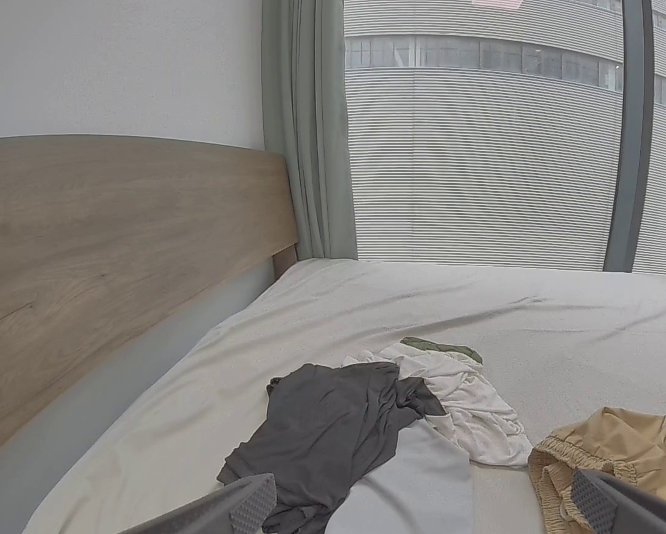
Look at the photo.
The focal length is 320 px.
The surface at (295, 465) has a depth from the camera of 0.35m.
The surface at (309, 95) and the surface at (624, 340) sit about 1.40m from each other.
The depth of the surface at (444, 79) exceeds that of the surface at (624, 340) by 0.76m.
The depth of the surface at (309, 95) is 1.29m.
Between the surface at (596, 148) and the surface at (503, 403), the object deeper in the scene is the surface at (596, 148).
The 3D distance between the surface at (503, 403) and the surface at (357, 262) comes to 1.01m.
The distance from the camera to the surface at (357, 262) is 1.40m.
